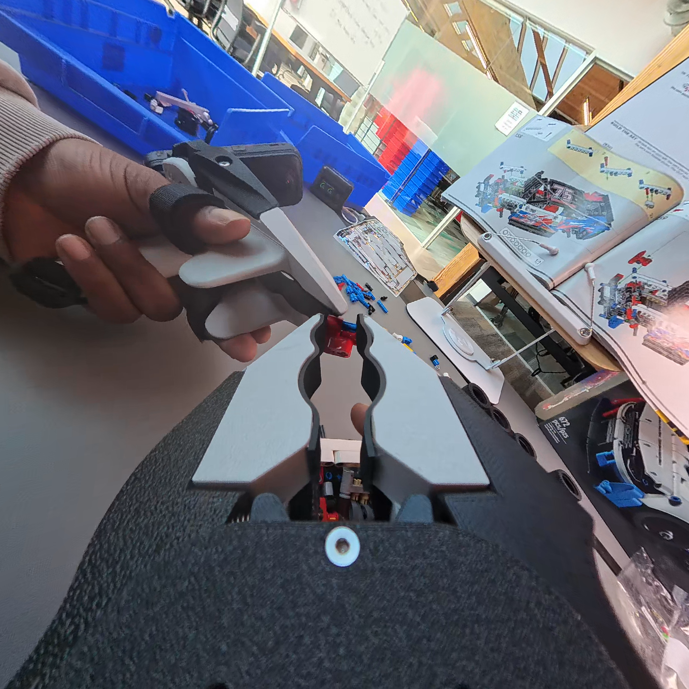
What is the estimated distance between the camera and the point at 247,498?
0.204 ft

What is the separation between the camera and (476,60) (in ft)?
12.554

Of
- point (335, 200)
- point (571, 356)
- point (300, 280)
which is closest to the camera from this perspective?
point (300, 280)

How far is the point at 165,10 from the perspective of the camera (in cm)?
42.3

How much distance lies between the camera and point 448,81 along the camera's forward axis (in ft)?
12.838

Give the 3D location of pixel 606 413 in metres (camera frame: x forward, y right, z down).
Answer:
(0.461, 0.418, 0.110)

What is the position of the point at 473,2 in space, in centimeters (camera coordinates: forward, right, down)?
(370.4, 165.3, -437.9)

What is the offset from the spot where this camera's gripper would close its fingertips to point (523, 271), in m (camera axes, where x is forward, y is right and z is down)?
(0.264, 0.257, -0.091)

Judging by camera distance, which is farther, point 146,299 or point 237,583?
point 146,299

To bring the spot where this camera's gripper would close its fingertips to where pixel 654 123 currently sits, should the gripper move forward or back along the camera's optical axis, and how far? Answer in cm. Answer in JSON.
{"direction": "forward", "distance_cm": 26.0}

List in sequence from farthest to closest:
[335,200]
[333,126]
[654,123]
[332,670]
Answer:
[333,126] → [335,200] → [654,123] → [332,670]

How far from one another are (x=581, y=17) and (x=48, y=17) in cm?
460.1

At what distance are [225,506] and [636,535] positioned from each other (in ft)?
2.016

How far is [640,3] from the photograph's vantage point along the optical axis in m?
2.552

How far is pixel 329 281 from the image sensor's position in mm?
140

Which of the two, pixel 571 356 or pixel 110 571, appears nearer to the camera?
pixel 110 571

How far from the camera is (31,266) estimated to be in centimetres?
14.4

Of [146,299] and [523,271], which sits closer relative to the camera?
[146,299]

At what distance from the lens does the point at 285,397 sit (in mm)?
85

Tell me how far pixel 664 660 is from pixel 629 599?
0.060 meters

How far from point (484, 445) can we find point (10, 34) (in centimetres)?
51.0

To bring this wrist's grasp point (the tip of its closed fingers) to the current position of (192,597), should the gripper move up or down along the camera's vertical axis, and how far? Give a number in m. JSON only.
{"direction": "down", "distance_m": 0.053}

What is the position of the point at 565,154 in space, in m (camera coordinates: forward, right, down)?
(0.434, 0.331, -0.285)

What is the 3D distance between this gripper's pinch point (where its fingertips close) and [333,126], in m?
0.833

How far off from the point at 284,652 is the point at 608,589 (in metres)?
0.493

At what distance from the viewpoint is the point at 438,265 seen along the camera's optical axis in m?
3.957

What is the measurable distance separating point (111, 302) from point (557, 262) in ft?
1.644
